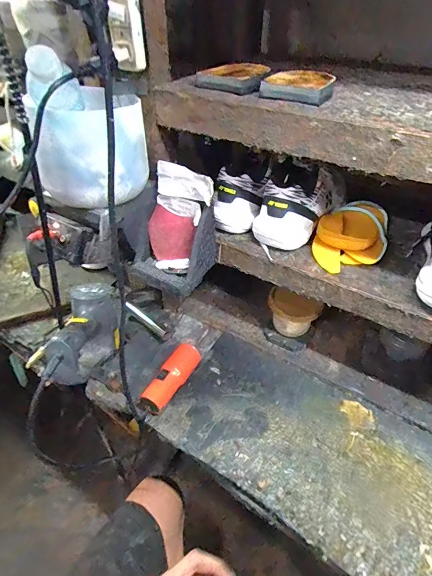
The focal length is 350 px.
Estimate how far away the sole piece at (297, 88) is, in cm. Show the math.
Edge pixels: (260, 81), (333, 92)
Real size ≈ 8.7 cm
Size in pixels = √((333 - 260)² + (92 - 81)²) = 74 px
Distance = focal length · real size / size in pixels = 350 · 8.7 / 74 = 41.1 cm
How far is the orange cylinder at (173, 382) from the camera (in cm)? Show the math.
Edge pixels: (194, 346), (147, 409)
Real size ≈ 13.1 cm
Size in pixels = √((194 - 147)² + (409 - 346)²) = 79 px
Distance = focal length · real size / size in pixels = 350 · 13.1 / 79 = 58.0 cm
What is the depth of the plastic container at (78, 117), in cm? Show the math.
Edge pixels: (52, 50), (52, 200)
Real size ≈ 18.5 cm
Size in pixels = 200 - 50 = 150 px
Distance = focal length · real size / size in pixels = 350 · 18.5 / 150 = 43.2 cm
